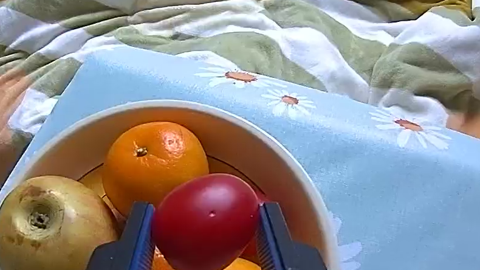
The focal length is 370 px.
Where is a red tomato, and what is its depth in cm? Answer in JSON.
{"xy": [205, 224], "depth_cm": 10.6}
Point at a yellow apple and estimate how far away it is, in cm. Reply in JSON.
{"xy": [47, 231], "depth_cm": 16.2}
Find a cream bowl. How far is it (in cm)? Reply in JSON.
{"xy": [56, 152], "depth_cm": 22.2}
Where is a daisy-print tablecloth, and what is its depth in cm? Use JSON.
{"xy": [445, 192], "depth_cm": 19.1}
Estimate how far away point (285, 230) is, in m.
0.102
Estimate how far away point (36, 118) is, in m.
0.523
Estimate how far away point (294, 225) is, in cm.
18.0
